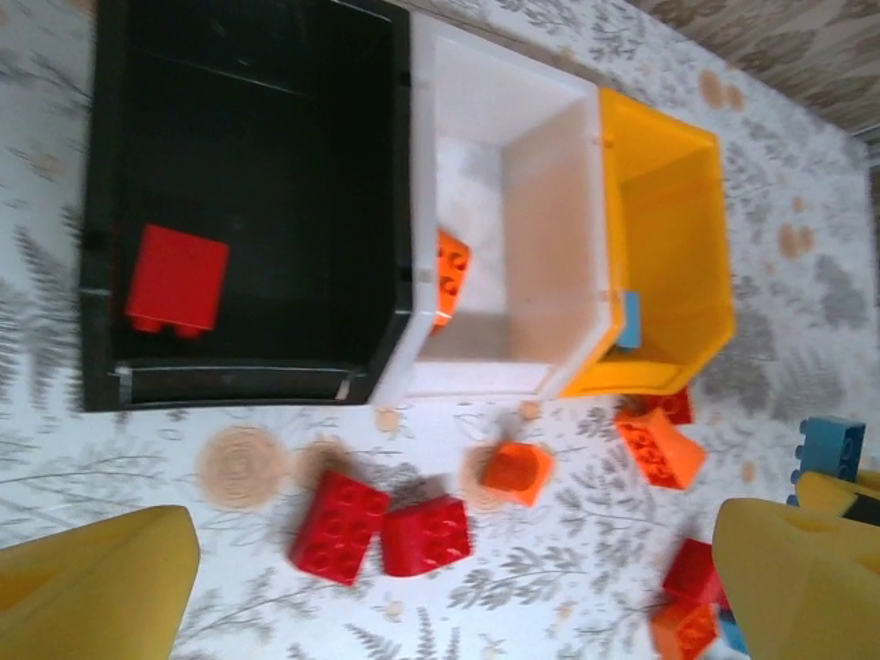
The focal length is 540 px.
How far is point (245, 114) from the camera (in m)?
0.27
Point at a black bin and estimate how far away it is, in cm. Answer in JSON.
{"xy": [252, 120], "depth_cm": 27.6}
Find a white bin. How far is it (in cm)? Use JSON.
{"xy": [505, 124], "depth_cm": 33.2}
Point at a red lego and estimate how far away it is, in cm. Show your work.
Location: (340, 525)
Edges: (307, 515), (368, 543)
Size in pixels = sqrt((368 - 307)^2 + (543 - 515)^2) = 67 px
Physical size: about 3.3 cm
Distance from the camera = focal length * physical size / size in pixels = 540 * 3.3 / 67 = 26.6 cm
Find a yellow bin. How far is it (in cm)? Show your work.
Location: (664, 179)
Edges: (645, 392), (678, 121)
Size in pixels = sqrt((678 - 645)^2 + (392 - 121)^2) = 273 px
Physical size: about 18.1 cm
Distance from the camera = focal length * physical size / size in pixels = 540 * 18.1 / 273 = 35.8 cm
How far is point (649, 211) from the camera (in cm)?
40.5
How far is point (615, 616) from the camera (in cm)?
37.8
